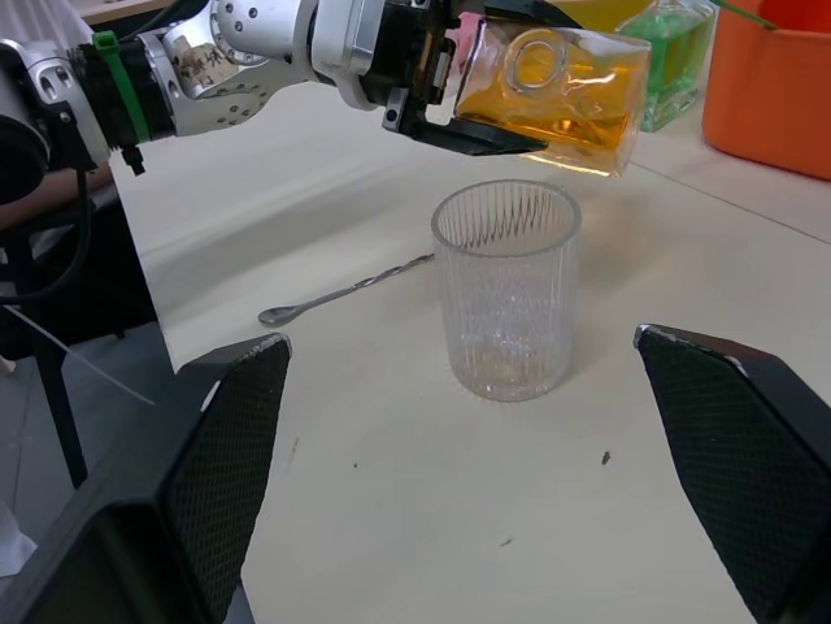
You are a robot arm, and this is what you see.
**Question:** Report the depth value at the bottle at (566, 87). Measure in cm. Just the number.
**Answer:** 25.2

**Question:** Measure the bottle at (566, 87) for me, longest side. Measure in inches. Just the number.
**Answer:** 3.6

